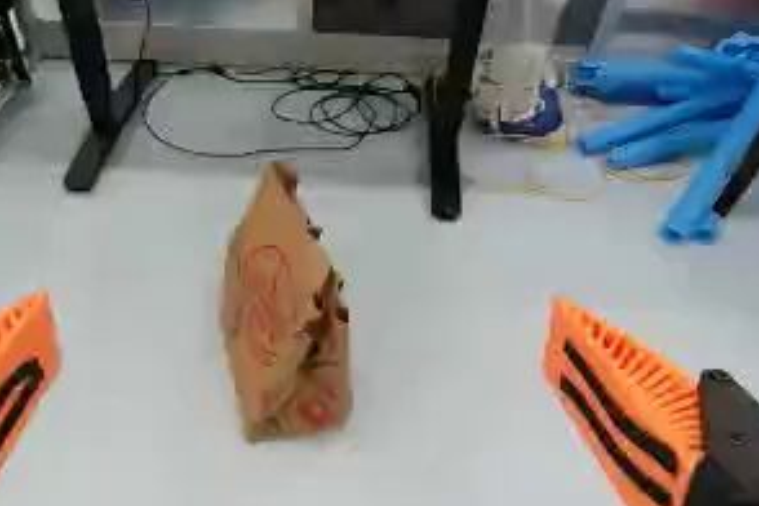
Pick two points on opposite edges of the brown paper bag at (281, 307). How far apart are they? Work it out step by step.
Physical size ≈ 44.3 cm
Edges: (260, 178), (303, 433)
Size in pixels = √((303 - 260)² + (433 - 178)²) = 259 px
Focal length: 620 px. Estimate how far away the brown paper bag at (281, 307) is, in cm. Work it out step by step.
Depth = focal length · physical size / size in pixels = 620 · 44.3 / 259 = 106.0 cm
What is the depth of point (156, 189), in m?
1.504
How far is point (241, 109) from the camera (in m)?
1.757
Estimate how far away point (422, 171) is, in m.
1.553
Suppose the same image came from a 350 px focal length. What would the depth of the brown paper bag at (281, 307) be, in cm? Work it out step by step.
Depth = focal length · physical size / size in pixels = 350 · 44.3 / 259 = 59.9 cm
